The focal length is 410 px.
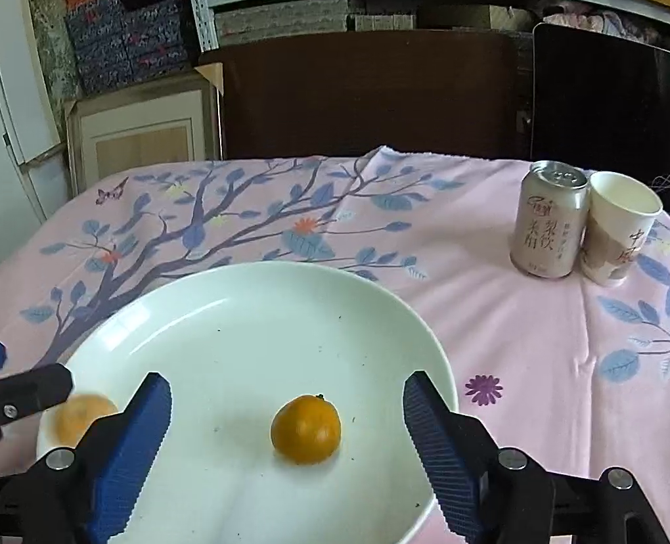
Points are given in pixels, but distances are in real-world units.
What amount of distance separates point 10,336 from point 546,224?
509 millimetres

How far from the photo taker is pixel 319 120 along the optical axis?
107.4cm

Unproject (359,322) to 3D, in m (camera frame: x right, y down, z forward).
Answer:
(0.017, 0.035, 0.282)

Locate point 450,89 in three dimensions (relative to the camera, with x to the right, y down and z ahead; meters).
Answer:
(0.313, -0.474, 0.953)

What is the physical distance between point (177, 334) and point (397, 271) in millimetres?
191

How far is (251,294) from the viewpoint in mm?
311

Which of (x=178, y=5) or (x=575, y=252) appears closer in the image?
(x=575, y=252)

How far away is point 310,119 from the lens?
1079 millimetres

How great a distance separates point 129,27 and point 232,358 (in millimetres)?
1366

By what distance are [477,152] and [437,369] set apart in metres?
0.943

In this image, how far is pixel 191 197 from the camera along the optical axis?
1.653 ft

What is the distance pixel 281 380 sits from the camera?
260 mm

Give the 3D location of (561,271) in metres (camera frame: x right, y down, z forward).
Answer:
(0.202, -0.001, 0.320)

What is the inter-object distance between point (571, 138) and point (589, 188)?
734 mm

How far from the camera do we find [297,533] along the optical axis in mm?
175

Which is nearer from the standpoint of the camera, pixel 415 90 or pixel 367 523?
pixel 367 523

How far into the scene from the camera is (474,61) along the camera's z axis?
0.900m

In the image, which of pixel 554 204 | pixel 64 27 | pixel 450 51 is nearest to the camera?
pixel 554 204

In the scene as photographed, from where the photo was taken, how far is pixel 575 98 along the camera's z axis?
0.802 metres

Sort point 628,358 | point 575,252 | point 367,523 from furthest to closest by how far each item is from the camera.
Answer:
point 575,252 > point 628,358 > point 367,523

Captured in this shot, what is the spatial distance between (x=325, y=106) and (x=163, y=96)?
1.647ft

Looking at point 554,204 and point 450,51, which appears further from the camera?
point 450,51

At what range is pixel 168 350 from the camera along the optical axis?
11.06 inches
